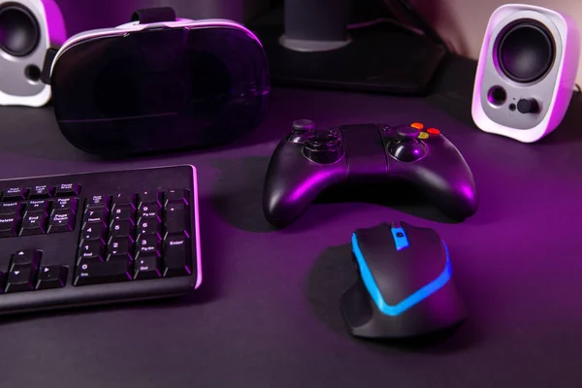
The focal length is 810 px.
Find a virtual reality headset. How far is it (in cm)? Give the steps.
Position in the image: (158, 83)
Opposite edges: (51, 91), (269, 76)
Size in the image = sqrt((269 - 51)**2 + (91 - 76)**2) = 219 px
Actual size ~ 18.2 cm
Distance = focal length * actual size / size in the image = 810 * 18.2 / 219 = 67.3 cm
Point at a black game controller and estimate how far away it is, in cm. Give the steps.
Position in the image: (366, 165)
Opposite edges: (267, 171), (467, 165)
Size in the image = sqrt((467 - 267)**2 + (171 - 165)**2) = 200 px
Actual size ~ 15.0 cm
Distance = focal length * actual size / size in the image = 810 * 15.0 / 200 = 60.8 cm
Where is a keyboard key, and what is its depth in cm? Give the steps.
Position in the image: (102, 272)
Opposite edges: (76, 274), (132, 271)
Size in the image = sqrt((132 - 76)**2 + (274 - 271)**2) = 56 px
Actual size ~ 3.7 cm
Distance = focal length * actual size / size in the image = 810 * 3.7 / 56 = 53.5 cm
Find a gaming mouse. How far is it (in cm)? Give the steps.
Position in the image: (401, 284)
Opposite edges: (384, 223), (415, 337)
Size in the image = sqrt((415 - 384)**2 + (337 - 223)**2) = 118 px
Actual size ~ 7.2 cm
Distance = focal length * actual size / size in the image = 810 * 7.2 / 118 = 49.4 cm
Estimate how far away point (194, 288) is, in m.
0.530
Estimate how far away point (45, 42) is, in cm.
75.8
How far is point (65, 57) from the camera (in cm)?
64.9
